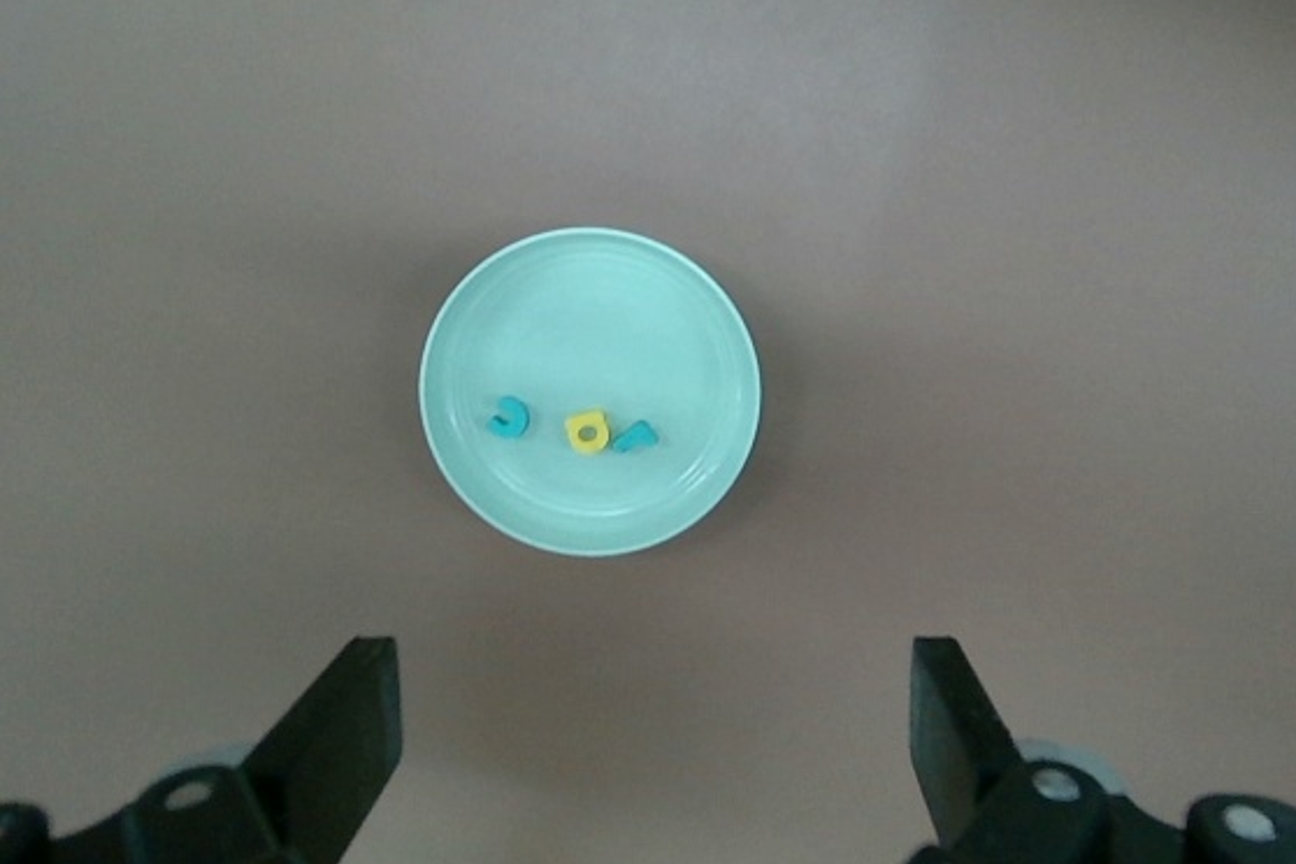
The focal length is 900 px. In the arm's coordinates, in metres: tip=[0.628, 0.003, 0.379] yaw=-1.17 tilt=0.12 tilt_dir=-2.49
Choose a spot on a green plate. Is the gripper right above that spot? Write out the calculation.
Green plate: pixel (584, 319)
Where the gripper would land: (675, 292)
Error right in the picture ~ -0.055 m
Error up in the picture ~ -0.015 m
Picture right, in the arm's axes = (cos(yaw), sin(yaw)) = (cos(-1.17), sin(-1.17)) = (0.390, -0.921)
Picture up, in the arm's axes = (-sin(yaw), cos(yaw)) = (0.921, 0.390)
Move = error right * picture right + error up * picture up = -0.055 * (0.390, -0.921) + (-0.015) * (0.921, 0.390) = (-0.035, 0.045) m
New position = tip + move = (0.628, 0.003) + (-0.035, 0.045) = (0.593, 0.048) m
Distance to move = sqrt((-0.035)**2 + 0.045**2) = 0.057 m
Lined up (within 0.02 m)? 0.057 >= 0.02, so no
